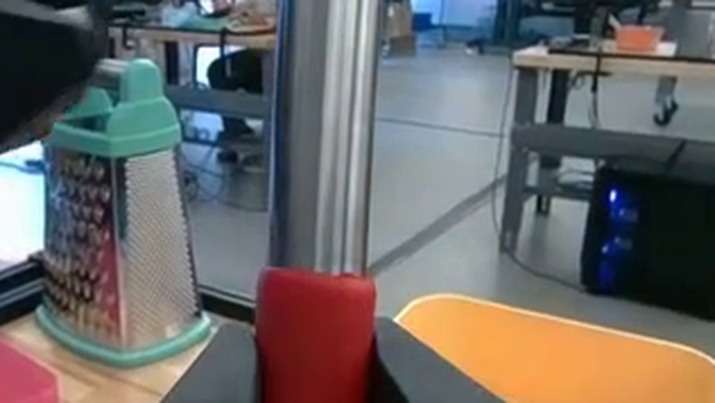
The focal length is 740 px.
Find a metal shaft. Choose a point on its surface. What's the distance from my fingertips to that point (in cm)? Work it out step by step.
Where the fingertips would meet: at (321, 361), depth: about 10.9 cm
Metal shaft: at (331, 5), depth: about 9.0 cm
Ahead = object depth - fingertip depth = 9.0 - 10.9 = -1.9 cm
Right of the fingertips: about -0.1 cm
Down from the fingertips: about -4.7 cm
Total distance = sqrt(ahead^2 + right^2 + down^2) = sqrt((-1.9)^2 + (-0.1)^2 + (-4.7)^2) = 5.1 cm
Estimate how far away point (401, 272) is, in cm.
295.5
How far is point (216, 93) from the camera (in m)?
3.757
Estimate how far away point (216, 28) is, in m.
3.566
